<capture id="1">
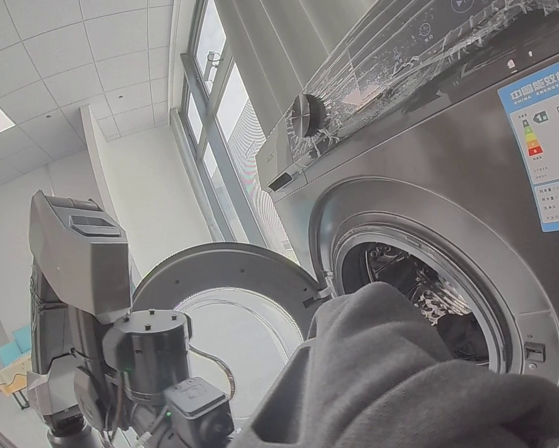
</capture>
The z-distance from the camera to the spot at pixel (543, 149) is 0.11 m.
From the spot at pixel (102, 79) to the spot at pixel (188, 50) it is 1.06 m.
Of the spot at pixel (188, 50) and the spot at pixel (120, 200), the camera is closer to the spot at pixel (188, 50).
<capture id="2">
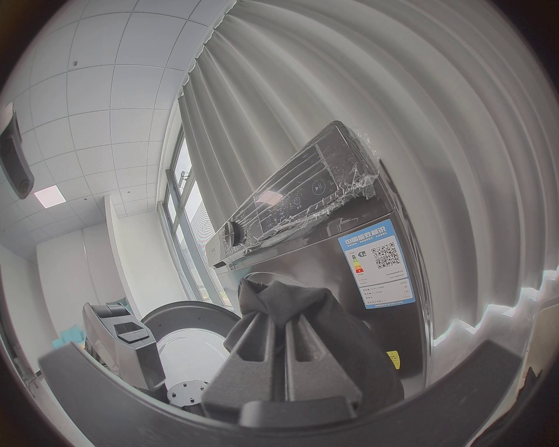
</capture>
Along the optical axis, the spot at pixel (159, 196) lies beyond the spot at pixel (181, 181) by 0.89 m.
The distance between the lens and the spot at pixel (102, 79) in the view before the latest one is 2.50 m.
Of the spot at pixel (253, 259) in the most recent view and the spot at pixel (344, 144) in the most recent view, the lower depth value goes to the spot at pixel (344, 144) in the most recent view.
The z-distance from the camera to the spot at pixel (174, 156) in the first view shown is 3.88 m.
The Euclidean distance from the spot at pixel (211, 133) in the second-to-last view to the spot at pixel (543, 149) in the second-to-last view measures 3.02 m.
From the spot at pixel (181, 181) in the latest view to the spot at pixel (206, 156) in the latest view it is 1.47 m.
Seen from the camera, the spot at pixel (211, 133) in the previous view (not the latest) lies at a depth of 2.82 m.
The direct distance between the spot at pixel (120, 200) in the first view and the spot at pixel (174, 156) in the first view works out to 1.03 m.
